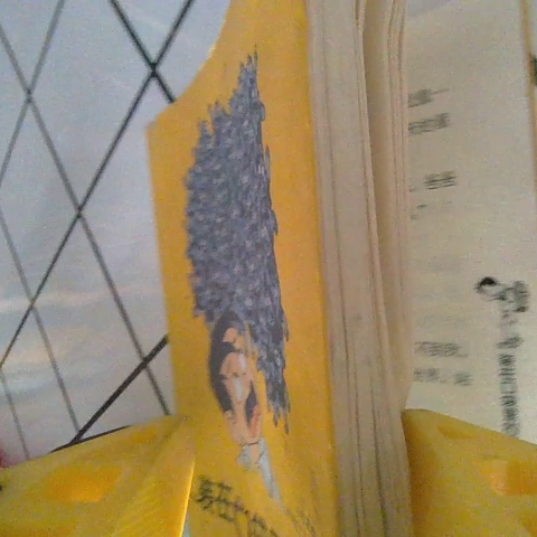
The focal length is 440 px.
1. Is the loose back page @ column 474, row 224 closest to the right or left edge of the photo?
Right
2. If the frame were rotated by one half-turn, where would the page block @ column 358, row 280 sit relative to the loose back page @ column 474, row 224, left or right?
Right
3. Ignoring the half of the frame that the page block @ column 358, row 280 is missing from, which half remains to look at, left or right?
Right
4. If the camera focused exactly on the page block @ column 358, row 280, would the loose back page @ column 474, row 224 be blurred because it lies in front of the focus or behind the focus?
Behind the focus
